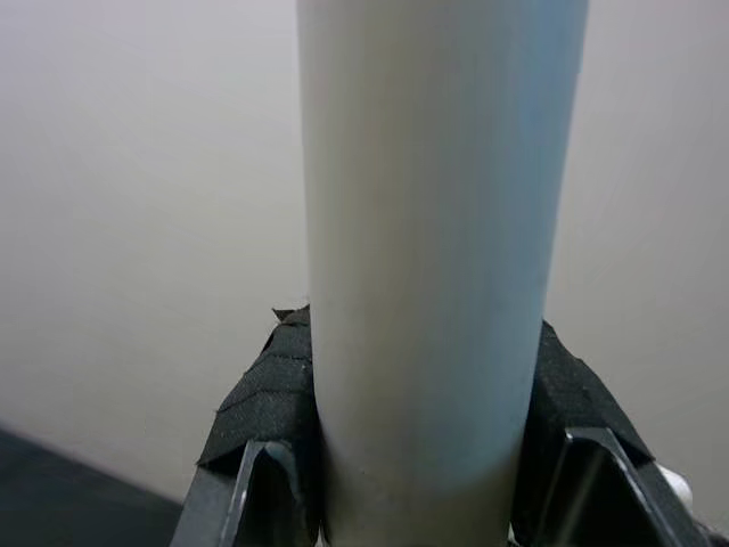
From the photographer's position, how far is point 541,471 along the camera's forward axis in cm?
6.3

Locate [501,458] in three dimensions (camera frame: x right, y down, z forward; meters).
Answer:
(0.019, 0.026, 0.063)

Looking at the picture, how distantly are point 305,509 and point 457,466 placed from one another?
0.073 ft

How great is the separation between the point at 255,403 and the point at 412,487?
0.02 metres

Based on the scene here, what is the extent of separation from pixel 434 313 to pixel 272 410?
0.03 m

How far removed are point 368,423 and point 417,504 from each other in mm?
14

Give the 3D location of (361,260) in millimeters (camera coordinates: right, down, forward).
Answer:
(0, -1, 56)

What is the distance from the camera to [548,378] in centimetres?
6.8

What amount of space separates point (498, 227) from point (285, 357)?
39 mm

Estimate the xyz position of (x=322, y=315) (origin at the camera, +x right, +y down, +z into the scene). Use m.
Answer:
(-0.005, 0.006, 0.061)

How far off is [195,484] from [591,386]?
56 millimetres

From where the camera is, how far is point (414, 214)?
0.05 m

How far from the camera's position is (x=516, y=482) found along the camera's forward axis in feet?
0.23

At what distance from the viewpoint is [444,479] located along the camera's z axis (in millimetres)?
61

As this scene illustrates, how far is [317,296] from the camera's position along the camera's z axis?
0.06m

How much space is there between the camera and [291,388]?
0.217 feet

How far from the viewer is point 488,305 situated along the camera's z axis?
0.182ft

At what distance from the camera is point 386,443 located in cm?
6.0
